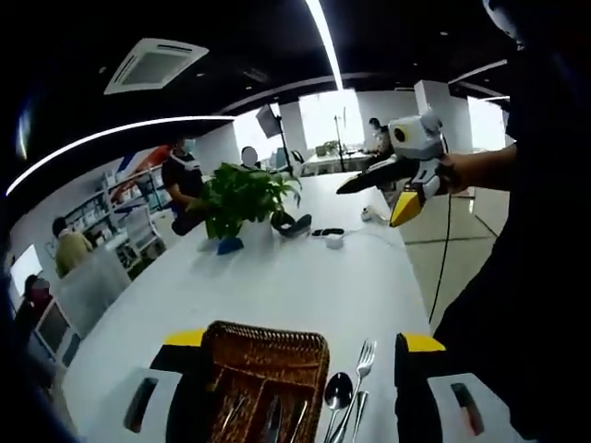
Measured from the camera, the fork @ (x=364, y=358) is 29.0cm away.
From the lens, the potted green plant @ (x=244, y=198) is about 59.5cm away.
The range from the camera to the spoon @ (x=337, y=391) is 22.9cm.
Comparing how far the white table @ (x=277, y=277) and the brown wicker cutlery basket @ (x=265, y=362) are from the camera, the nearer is the brown wicker cutlery basket.
